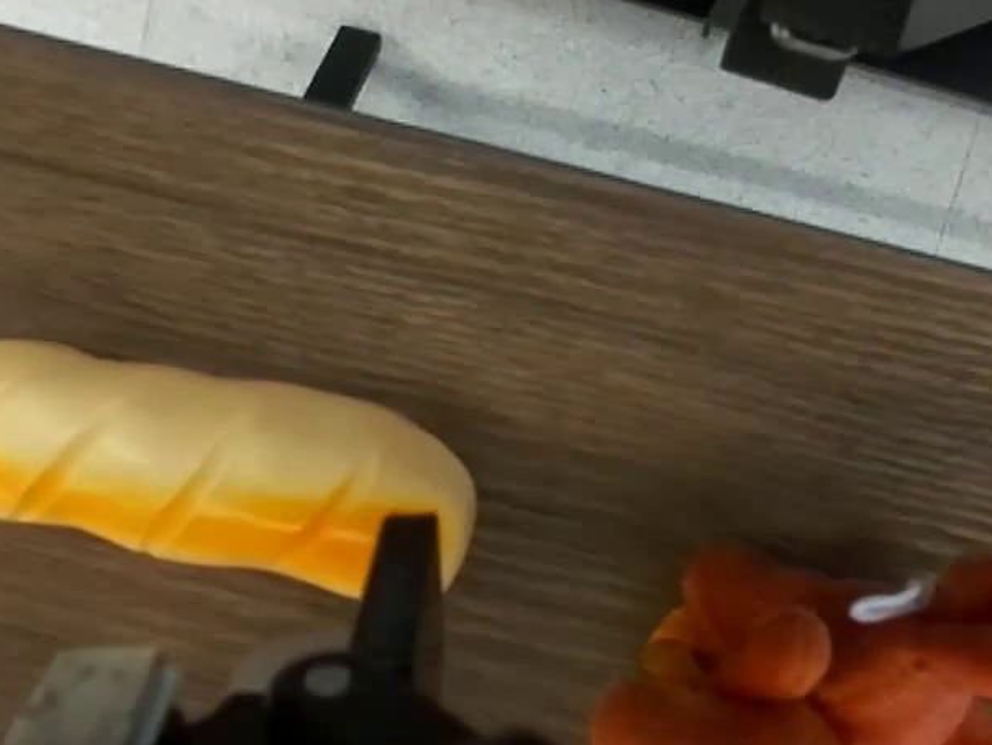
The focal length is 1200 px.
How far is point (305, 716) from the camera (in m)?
0.106
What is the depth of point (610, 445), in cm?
22.2
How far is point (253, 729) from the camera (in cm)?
11.1
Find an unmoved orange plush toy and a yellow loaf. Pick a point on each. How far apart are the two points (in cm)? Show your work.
Unmoved orange plush toy: pixel (812, 680), depth: about 17.1 cm
Yellow loaf: pixel (222, 471), depth: about 19.7 cm
Offset across the image: about 9.6 cm
Depth offset = 19.7 - 17.1 = 2.6 cm
Total distance = sqrt(offset across the image^2 + depth offset^2) = sqrt(9.6^2 + 2.6^2) = 9.9 cm
